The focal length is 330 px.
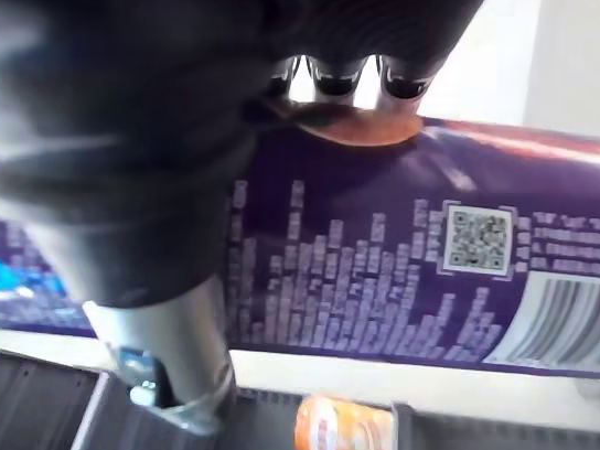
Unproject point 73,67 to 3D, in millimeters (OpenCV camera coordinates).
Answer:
(-28, -19, 39)

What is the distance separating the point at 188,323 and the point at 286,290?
2.6 cm

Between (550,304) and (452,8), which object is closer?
(452,8)

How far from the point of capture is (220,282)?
2.85 inches

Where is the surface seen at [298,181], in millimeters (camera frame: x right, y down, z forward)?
(0, -10, 78)

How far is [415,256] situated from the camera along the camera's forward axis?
0.08m

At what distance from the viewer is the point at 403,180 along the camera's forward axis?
0.08 m

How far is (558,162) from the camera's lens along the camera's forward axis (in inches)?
3.47

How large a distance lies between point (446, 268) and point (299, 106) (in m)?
0.05

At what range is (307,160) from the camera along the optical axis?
7.9cm

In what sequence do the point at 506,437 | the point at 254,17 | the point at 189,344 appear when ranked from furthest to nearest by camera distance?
the point at 506,437 → the point at 189,344 → the point at 254,17

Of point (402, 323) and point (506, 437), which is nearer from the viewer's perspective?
point (402, 323)

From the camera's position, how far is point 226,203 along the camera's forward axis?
69 millimetres

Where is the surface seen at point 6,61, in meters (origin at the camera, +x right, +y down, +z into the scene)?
(-0.036, -0.020, 0.038)

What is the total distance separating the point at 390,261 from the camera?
0.266ft

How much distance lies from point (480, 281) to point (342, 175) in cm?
4.1

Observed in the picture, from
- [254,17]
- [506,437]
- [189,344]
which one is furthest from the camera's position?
[506,437]

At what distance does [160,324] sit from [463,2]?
8.3cm

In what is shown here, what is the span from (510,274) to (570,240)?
0.053ft

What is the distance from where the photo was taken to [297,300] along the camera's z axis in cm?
8.5

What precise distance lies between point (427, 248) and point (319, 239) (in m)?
0.03

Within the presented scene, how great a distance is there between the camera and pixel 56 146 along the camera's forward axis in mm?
46

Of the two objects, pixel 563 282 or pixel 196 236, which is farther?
pixel 563 282
